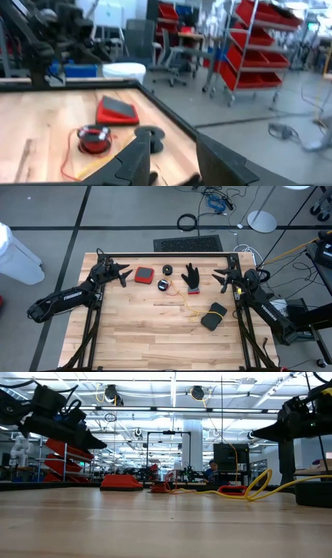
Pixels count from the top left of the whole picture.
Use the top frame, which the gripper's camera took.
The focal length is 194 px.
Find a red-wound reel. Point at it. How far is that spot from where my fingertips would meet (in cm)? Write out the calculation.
Where the fingertips would meet: pixel (174, 141), depth ≈ 10.9 cm
Red-wound reel: pixel (94, 138), depth ≈ 37.7 cm
Forward = object depth - fingertip depth = 37.7 - 10.9 = 26.8 cm
Right of the fingertips ≈ -13.2 cm
Down from the fingertips ≈ 4.1 cm
Distance = √(forward² + right² + down²) = √(26.8² + (-13.2)² + 4.1²) = 30.2 cm
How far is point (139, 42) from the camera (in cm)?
303.0
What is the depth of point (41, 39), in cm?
60.1
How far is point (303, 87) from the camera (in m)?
4.575
